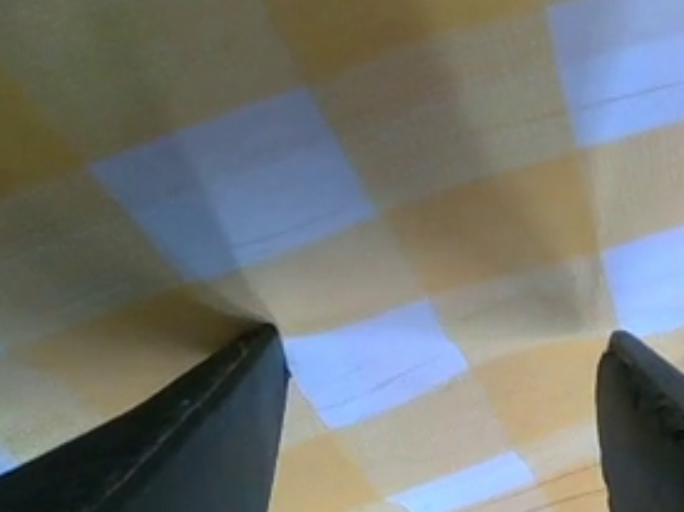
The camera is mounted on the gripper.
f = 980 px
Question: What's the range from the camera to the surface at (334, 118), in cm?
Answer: about 11.0 centimetres

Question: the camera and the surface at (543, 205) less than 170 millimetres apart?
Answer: yes

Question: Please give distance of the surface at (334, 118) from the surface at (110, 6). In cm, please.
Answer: about 2.8 centimetres

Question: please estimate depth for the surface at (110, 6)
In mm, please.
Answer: about 94 millimetres

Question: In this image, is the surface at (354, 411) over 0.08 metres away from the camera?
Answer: yes

